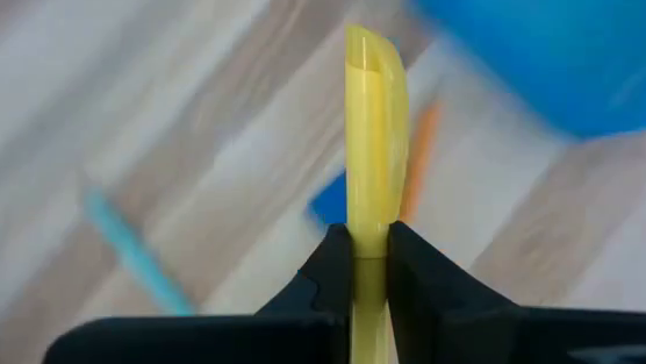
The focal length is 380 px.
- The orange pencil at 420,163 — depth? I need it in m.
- The camera is 0.193 metres from the orange pencil at 420,163.
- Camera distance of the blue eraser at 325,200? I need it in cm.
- 18.8 centimetres or so.
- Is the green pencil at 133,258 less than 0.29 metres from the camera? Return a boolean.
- True
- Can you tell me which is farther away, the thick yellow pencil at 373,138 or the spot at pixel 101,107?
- The spot at pixel 101,107, by depth.
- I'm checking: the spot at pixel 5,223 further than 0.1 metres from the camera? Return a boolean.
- True
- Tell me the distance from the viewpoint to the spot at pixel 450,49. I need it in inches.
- Roughly 7.9 inches from the viewpoint.
